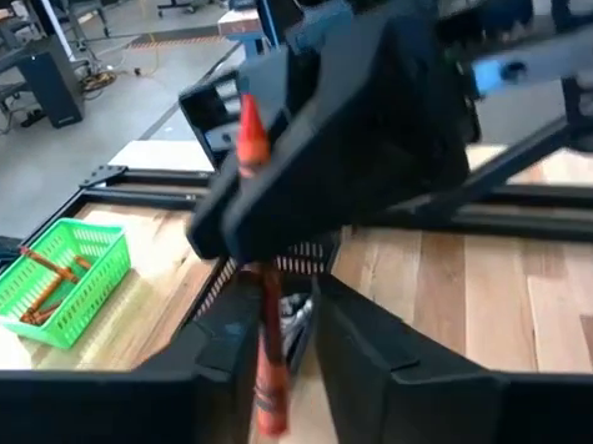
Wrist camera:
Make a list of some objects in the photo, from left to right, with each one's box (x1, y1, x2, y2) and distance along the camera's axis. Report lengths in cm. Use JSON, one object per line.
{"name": "black computer tower", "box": [17, 36, 84, 128], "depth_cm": 311.8}
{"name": "black plastic basket", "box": [179, 233, 340, 374], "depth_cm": 42.9}
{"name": "orange crayon", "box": [236, 94, 288, 437], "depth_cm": 10.7}

